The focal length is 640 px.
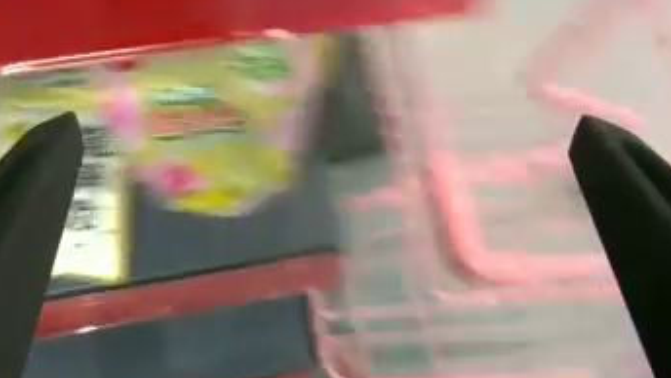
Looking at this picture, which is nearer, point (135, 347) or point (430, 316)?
point (135, 347)

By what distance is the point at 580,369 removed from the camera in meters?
1.131

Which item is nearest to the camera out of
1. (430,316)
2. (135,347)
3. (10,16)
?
(10,16)

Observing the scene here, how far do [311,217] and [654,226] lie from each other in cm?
52.3

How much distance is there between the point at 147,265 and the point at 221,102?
188mm

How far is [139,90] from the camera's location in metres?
0.463

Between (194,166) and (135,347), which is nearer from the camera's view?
(194,166)

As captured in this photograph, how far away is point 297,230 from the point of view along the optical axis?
61.3 centimetres

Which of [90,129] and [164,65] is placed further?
[90,129]

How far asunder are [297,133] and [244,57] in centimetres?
9.4

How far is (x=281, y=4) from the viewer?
221mm

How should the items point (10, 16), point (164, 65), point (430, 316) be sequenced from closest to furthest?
1. point (10, 16)
2. point (164, 65)
3. point (430, 316)

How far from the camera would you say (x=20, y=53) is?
0.203 metres

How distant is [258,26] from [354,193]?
95.5cm

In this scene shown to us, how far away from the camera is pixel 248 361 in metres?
0.951

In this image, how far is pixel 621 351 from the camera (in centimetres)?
114.6

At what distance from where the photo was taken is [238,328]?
0.962 metres

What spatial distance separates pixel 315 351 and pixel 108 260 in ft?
1.523

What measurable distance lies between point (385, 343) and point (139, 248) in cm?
60.1

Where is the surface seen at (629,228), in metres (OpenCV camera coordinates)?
(0.049, 0.007, 0.113)

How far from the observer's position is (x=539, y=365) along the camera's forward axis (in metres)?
1.118

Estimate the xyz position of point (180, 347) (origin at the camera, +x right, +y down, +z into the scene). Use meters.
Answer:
(-0.232, 0.235, 0.941)

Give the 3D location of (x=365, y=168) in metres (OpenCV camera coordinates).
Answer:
(0.051, -0.038, 1.200)
